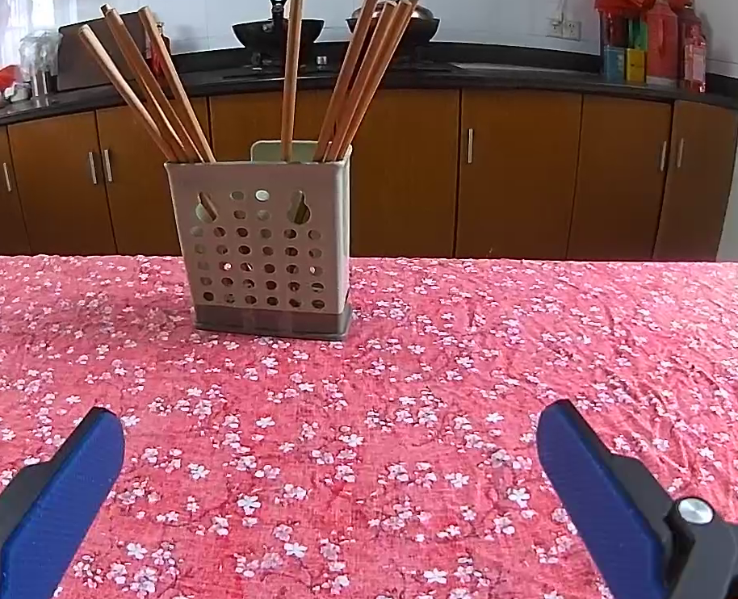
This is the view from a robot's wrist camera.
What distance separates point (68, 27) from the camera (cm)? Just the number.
153.2
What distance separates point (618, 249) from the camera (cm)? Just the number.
161.3
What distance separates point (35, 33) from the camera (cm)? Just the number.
149.3
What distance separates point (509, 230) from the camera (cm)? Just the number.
155.8
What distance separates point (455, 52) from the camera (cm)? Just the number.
176.0
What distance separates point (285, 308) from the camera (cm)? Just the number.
37.4
